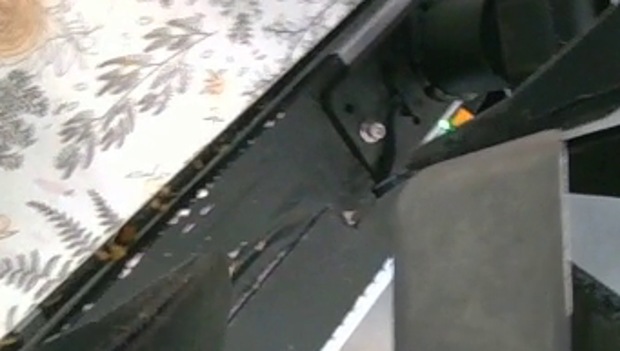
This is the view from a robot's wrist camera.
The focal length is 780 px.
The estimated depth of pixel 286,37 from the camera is eighteen inches.
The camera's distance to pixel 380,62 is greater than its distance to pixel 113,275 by four inches.
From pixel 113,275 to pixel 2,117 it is three inches.
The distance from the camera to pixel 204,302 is five inches.
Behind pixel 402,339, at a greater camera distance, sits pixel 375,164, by thirteen inches.
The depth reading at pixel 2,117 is fourteen inches.
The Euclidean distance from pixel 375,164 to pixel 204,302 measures fourteen inches.
